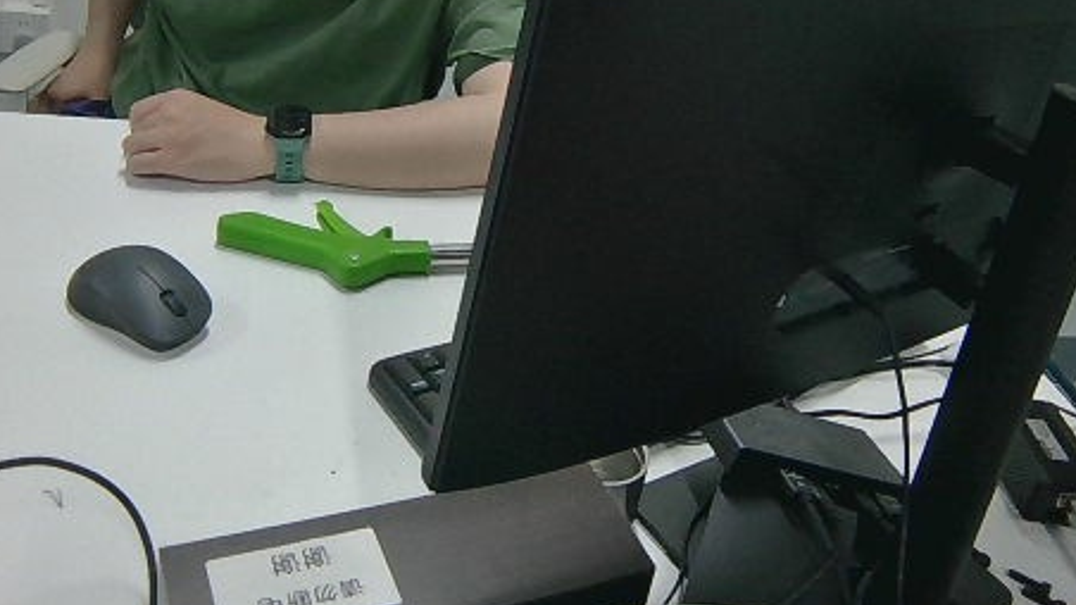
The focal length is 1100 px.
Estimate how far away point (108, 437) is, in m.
0.660
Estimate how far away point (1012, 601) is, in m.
0.666
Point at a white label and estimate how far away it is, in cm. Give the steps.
Pixel: (313, 582)
Opposite edges: (216, 603), (385, 565)
Size in pixels = sqrt((385 - 216)**2 + (603 - 565)**2) = 173 px
Real size ~ 7.7 cm
Depth = focal length * real size / size in pixels = 1100 * 7.7 / 173 = 49.0 cm
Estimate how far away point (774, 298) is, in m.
0.538
